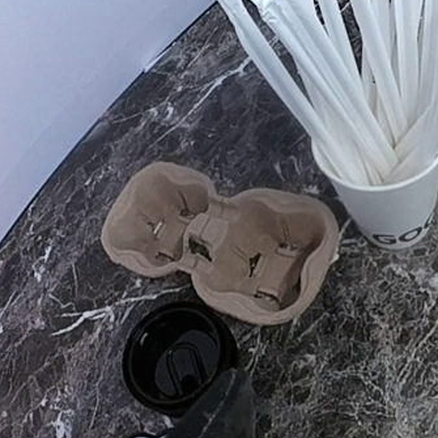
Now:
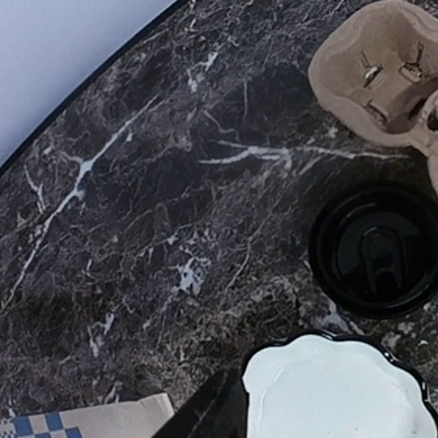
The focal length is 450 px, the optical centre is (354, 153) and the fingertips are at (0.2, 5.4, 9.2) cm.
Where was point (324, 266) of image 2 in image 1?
[140, 386]
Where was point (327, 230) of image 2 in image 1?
[135, 356]
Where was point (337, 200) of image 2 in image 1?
[137, 330]
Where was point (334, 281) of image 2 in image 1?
[150, 394]
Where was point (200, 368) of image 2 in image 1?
out of view
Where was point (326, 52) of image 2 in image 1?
[112, 220]
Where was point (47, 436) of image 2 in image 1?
out of view
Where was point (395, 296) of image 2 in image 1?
[194, 389]
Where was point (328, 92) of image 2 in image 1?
[116, 249]
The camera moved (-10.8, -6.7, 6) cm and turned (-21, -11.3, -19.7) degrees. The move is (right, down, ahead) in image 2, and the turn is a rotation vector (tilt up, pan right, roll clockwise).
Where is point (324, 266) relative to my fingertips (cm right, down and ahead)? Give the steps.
In image 1: (140, 386)
Lens distortion: too large to triangulate
Depth ≈ 27.8 cm
Right of the camera = (x − centre x) × depth ÷ focal length = (324 − 354) × 27.8 ÷ 450 = -1.9 cm
Down from the camera = (y − centre y) × depth ÷ focal length = (266 − 153) × 27.8 ÷ 450 = 7.0 cm
From the fingertips = (right, down, depth) − fingertips = (-1.9, 7.0, 27.8) − (0.2, 5.4, 9.2) = (-2.1, 1.6, 18.6) cm
If I closed now, would that point be between the fingertips? no
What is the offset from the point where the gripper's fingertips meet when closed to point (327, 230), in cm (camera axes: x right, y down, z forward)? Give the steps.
In image 1: (135, 356)
Lens distortion: too large to triangulate
Depth ≈ 28.5 cm
Right of the camera = (x − centre x) × depth ÷ focal length = (327 − 354) × 28.5 ÷ 450 = -1.7 cm
Down from the camera = (y − centre y) × depth ÷ focal length = (230 − 153) × 28.5 ÷ 450 = 4.9 cm
From the fingertips = (right, down, depth) − fingertips = (-1.7, 4.9, 28.5) − (0.2, 5.4, 9.2) = (-1.9, -0.5, 19.3) cm
If I closed now, would that point be between the fingertips? no
